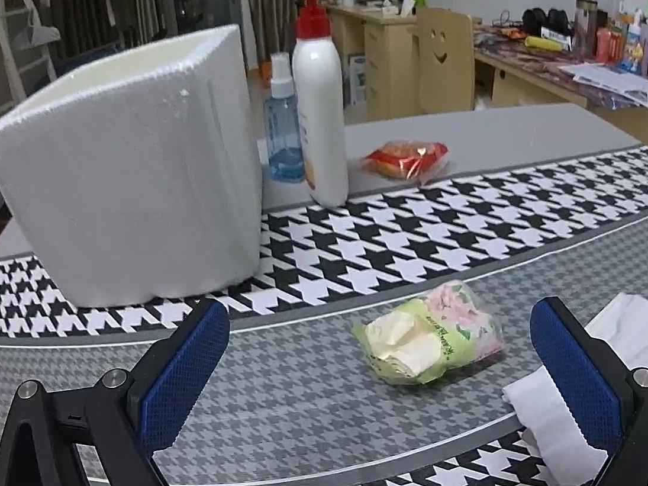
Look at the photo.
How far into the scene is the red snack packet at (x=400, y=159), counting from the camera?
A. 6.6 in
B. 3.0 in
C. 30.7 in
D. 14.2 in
D
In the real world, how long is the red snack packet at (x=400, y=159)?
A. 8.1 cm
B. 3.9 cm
A
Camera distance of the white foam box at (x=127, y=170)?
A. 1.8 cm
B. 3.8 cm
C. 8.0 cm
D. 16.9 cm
D
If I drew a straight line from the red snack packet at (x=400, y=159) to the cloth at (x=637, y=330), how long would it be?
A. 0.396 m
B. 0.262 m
B
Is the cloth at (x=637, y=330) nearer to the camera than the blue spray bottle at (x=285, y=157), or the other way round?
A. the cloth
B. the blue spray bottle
A
